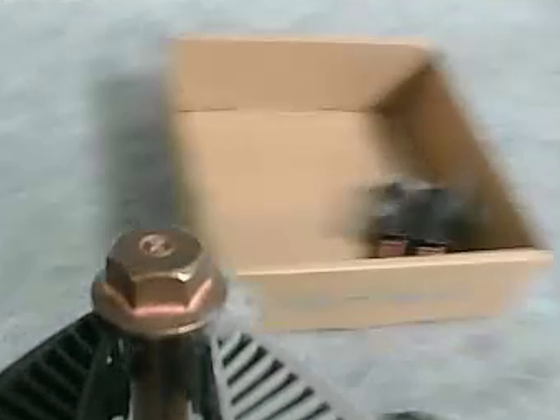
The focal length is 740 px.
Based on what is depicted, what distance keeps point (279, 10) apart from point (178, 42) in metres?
0.15

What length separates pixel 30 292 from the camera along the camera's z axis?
0.33 m

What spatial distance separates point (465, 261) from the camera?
0.33 m

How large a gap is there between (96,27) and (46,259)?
0.19 meters

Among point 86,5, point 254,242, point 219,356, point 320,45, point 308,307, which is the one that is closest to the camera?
point 219,356

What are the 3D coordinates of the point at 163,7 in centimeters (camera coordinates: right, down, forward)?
(-7.8, -13.7, 49.5)

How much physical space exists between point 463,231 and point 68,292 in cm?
20.5

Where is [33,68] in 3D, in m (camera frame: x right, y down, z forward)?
(-0.146, -0.084, 0.427)

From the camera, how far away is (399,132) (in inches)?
18.04

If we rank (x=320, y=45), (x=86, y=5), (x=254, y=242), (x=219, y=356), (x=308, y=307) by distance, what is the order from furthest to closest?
(x=86, y=5)
(x=320, y=45)
(x=254, y=242)
(x=308, y=307)
(x=219, y=356)

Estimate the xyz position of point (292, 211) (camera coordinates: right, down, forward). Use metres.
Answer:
(0.006, 0.001, 0.397)

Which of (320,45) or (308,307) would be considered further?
(320,45)

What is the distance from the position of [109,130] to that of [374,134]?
0.517 ft

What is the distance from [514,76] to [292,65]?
188 mm

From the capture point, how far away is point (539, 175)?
46.6 cm

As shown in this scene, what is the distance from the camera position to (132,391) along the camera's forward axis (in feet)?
0.40

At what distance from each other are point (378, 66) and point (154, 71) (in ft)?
0.44

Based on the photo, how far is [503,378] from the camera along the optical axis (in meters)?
0.36

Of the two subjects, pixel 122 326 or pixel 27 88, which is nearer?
pixel 122 326

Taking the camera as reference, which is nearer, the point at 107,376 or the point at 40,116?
the point at 107,376

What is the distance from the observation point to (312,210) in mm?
401

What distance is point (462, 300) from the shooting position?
355 mm

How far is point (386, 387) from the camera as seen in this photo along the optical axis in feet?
1.12
